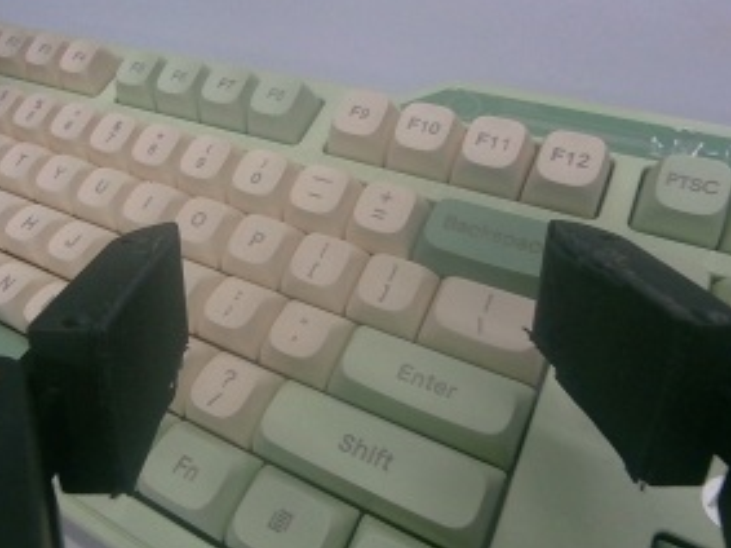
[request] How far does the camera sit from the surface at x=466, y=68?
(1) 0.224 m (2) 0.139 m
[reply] 1
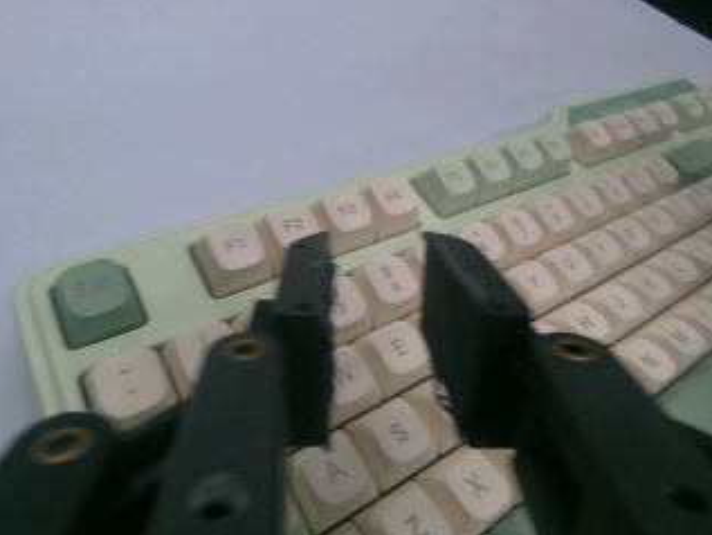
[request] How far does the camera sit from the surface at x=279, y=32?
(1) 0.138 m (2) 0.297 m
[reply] 2
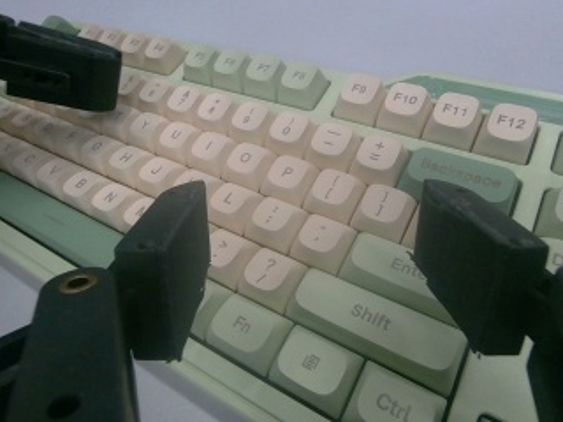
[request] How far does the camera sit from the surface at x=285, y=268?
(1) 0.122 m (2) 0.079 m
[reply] 1
